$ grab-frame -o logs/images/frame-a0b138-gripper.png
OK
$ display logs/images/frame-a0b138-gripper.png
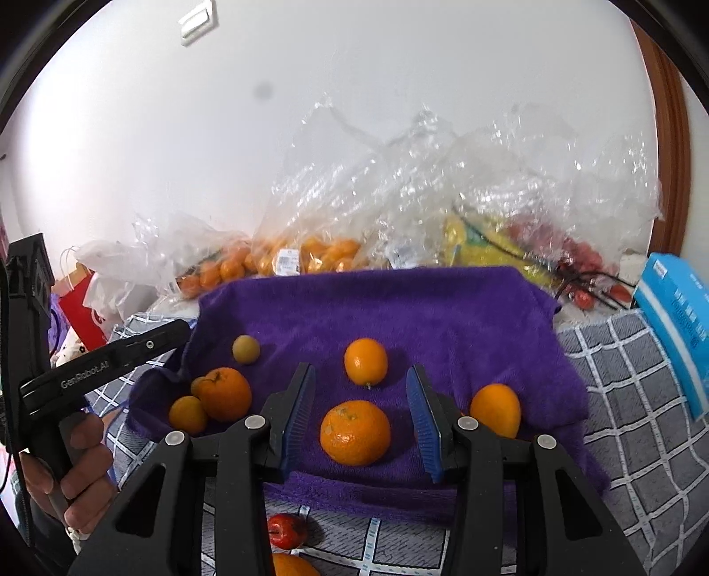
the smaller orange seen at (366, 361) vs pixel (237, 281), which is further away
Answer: pixel (237, 281)
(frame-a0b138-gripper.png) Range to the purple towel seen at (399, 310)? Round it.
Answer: 26 cm
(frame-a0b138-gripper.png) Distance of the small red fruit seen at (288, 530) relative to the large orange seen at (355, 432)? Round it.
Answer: 7 cm
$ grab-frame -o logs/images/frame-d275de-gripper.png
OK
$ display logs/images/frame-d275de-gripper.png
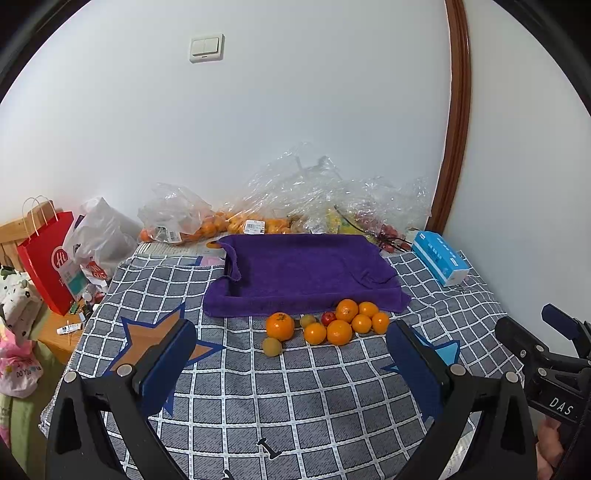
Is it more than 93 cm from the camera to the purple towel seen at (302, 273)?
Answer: no
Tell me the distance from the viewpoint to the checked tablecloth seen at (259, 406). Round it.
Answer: 23 cm
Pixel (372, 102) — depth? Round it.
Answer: 51 cm
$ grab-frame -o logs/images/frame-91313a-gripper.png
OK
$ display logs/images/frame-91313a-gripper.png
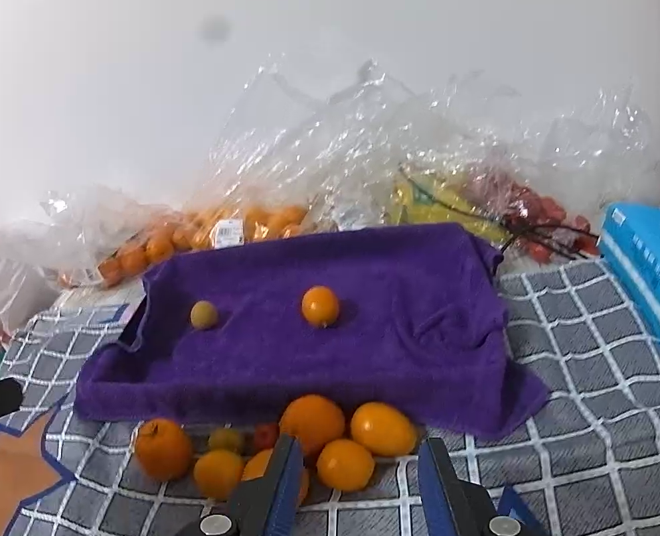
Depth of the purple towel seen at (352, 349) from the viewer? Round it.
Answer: 32 cm
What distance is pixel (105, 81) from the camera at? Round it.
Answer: 51 cm
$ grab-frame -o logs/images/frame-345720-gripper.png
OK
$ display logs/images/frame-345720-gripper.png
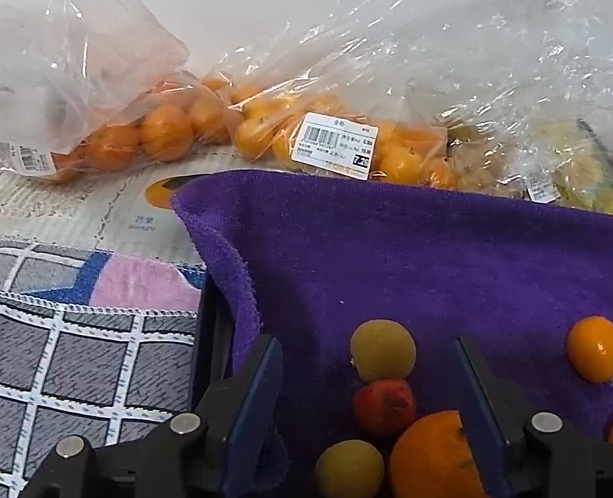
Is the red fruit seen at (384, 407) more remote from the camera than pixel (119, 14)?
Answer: no
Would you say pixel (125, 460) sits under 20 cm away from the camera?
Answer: yes
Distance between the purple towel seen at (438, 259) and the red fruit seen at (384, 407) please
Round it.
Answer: 11 cm
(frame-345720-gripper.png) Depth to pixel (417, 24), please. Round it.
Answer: 25 cm
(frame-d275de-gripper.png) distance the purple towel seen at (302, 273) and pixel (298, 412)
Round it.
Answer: 28 cm
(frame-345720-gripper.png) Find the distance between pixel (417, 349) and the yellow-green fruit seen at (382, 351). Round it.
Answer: 3 cm
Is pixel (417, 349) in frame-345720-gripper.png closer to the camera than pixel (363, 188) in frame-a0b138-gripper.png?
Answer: yes
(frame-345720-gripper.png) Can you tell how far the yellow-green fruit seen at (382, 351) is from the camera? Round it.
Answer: 16 cm
